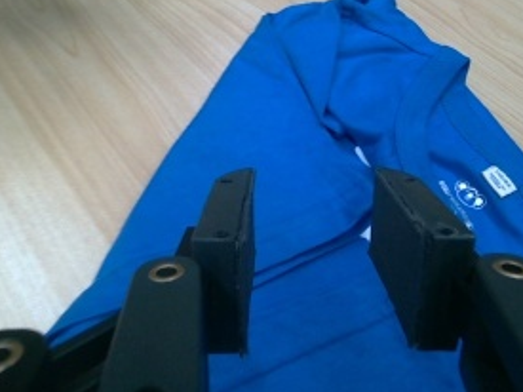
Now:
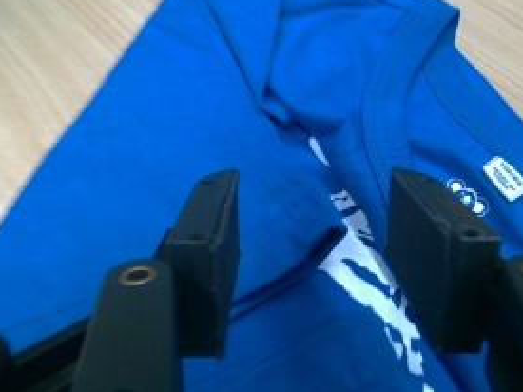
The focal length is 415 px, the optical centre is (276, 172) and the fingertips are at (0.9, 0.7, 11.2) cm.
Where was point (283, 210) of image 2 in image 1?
[338, 193]
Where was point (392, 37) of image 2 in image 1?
[418, 76]
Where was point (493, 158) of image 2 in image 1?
[490, 167]
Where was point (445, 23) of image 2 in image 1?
[459, 68]
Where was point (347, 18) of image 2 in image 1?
[384, 60]
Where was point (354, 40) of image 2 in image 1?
[390, 77]
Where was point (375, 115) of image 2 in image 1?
[404, 132]
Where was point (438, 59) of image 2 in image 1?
[452, 94]
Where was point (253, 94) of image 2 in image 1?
[316, 112]
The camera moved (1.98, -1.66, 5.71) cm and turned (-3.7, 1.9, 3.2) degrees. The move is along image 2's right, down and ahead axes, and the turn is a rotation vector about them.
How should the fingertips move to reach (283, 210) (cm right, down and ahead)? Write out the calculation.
In image 1: (338, 193)
Lens distortion: small
Without the rotation = (338, 193) rotated by (3.7, -1.9, -3.2) degrees = (324, 163)
Parallax in y = 163 − 210 = -47 px
Pixels from centre = 163 − 172 = -9 px
Depth = (focal length × move down − pixels from centre × move ahead) / parallax = (415 × (-1.66) − (-9) × 5.71) / (-47) = (-688.9 − (-51.39)) / (-47) = -637.51 / (-47) = 13.6 cm
Right of the camera = (x − centre x) × depth / focal length = (283 − 276) × 13.6 / 415 = 0.2 cm
Down from the camera = (y − centre y) × depth / focal length = (210 − 172) × 13.6 / 415 = 1.2 cm
Offset = (right, down, depth) − fingertips = (0.2, 1.2, 13.6) − (0.9, 0.7, 11.2) = (-0.7, 0.5, 2.4) cm
Between the fingers? no
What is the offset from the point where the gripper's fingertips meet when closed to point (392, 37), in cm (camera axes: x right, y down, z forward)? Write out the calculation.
In image 1: (418, 76)
Lens distortion: small
Without the rotation = (418, 76) rotated by (3.7, -1.9, -3.2) degrees = (399, 41)
Parallax in x = 399 − 392 = 7 px, too small to triangulate
Estimated depth ≈ 17.2 cm
Right of the camera = (x − centre x) × depth / focal length = (392 − 276) × 17.2 / 415 = 4.8 cm
Down from the camera = (y − centre y) × depth / focal length = (37 − 172) × 17.2 / 415 = -5.6 cm
Offset = (right, down, depth) − fingertips = (4.8, -5.6, 17.2) − (0.9, 0.7, 11.2) = (3.9, -6.3, 6.0) cm
Between the fingers? no
